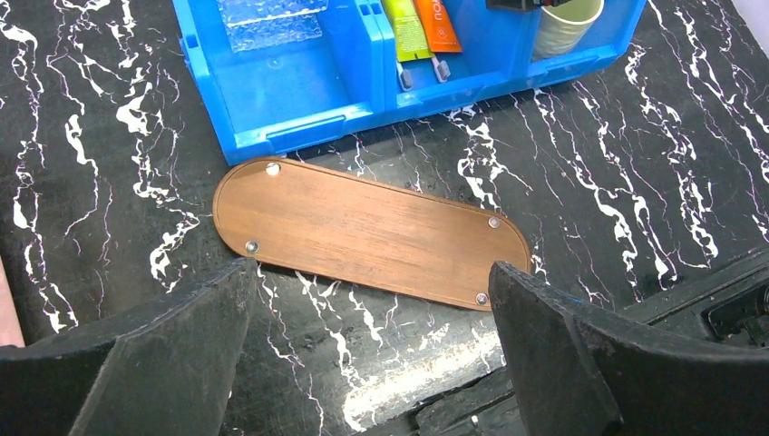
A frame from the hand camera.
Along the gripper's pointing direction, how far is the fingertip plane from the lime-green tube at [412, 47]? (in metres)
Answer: about 0.353 metres
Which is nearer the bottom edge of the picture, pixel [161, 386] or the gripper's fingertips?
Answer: pixel [161, 386]
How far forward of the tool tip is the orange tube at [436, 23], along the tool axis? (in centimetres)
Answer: about 38.6 centimetres
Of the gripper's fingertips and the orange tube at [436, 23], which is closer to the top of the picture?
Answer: the orange tube at [436, 23]
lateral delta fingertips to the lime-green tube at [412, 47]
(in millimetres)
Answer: 42 millimetres right
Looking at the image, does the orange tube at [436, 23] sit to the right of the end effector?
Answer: yes
